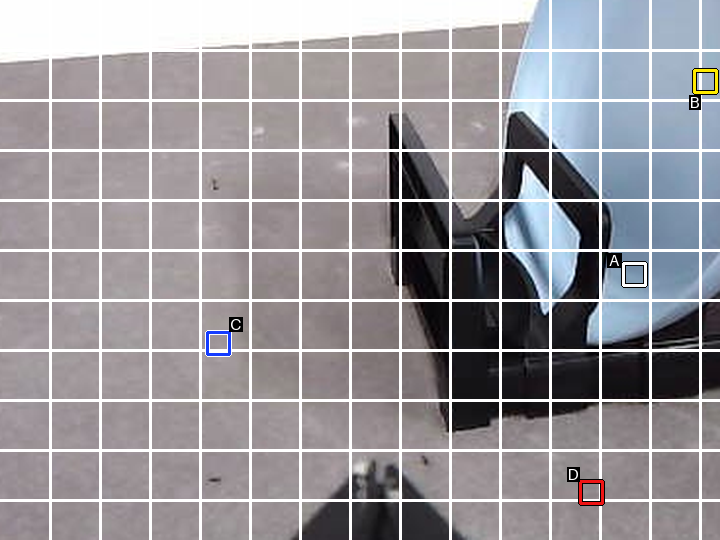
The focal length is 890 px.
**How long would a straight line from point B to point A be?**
73 mm

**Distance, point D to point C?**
164 mm

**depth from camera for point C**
370 mm

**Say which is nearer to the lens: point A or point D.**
point D

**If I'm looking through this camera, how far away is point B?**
320 mm

